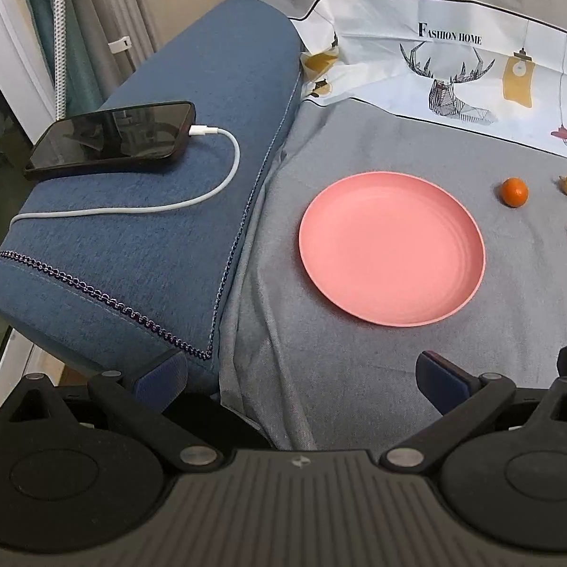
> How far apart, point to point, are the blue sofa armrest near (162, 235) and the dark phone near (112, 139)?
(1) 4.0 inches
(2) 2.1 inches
1
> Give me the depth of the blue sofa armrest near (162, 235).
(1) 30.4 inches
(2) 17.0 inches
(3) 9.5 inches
3
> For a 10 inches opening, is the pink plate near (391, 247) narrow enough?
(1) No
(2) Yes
2
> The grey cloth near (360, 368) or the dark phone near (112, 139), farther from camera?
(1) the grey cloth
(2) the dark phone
1
